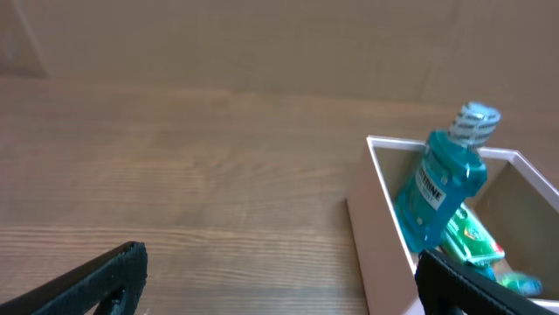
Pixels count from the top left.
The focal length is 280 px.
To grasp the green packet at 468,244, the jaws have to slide right.
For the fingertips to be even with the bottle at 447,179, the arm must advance 161 mm.
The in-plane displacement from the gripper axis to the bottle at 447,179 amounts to 160 mm to the right and 64 mm down.
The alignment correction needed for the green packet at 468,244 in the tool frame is 211 mm to the right and 153 mm down.
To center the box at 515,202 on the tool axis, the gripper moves 275 mm to the right and 118 mm down.
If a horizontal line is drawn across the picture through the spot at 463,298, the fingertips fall above it.
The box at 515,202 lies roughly 361 mm from the fingertips.
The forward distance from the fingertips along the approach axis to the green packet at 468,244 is 170 mm.
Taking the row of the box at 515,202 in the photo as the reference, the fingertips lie below it.
